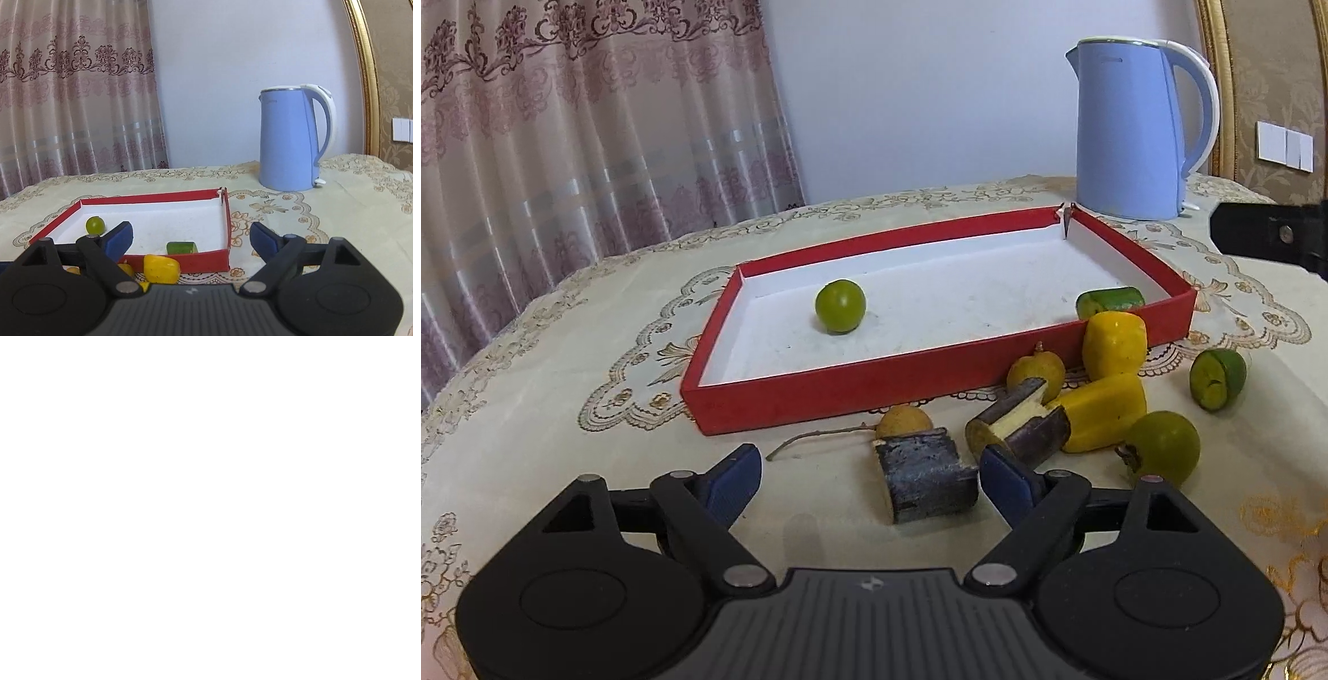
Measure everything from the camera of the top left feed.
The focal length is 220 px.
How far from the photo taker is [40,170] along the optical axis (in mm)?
900

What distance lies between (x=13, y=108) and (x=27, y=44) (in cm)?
39.0

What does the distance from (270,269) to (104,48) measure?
4.648ft

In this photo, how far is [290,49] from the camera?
0.925 meters

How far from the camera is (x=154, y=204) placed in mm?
423

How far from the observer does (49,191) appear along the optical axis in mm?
613

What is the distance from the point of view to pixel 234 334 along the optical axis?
0.039 meters

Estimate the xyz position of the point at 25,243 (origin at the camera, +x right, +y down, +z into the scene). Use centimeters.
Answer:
(-35.8, 15.0, 30.2)

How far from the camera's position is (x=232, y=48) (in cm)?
110.3

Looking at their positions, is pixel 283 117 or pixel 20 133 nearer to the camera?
pixel 283 117

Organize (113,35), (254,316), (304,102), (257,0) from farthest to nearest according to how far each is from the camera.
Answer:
1. (113,35)
2. (257,0)
3. (304,102)
4. (254,316)

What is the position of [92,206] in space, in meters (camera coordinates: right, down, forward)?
(-0.251, 0.084, 0.428)

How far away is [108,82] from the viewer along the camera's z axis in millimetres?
1148

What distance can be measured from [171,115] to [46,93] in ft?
2.701

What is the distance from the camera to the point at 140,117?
1.384 meters

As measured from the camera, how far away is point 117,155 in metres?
1.257

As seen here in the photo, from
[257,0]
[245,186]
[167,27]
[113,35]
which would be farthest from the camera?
[167,27]

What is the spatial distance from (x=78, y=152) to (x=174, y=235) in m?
1.022

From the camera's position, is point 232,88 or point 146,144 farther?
point 146,144

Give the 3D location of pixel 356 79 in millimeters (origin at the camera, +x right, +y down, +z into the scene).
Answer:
(676, -395, 740)

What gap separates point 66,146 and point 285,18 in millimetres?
1348

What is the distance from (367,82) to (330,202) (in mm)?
625

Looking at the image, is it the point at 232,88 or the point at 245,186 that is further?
the point at 232,88
